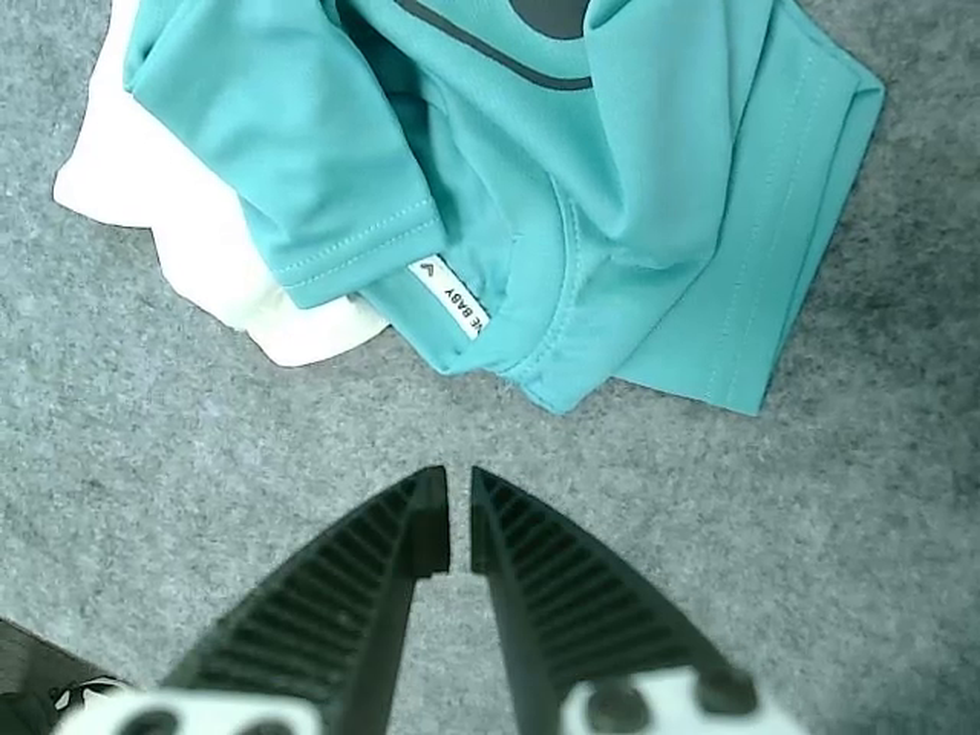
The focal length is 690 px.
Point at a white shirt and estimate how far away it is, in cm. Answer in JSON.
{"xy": [107, 184], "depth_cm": 25.4}
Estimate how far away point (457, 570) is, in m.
0.260
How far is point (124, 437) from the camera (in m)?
0.284
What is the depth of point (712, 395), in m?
0.230
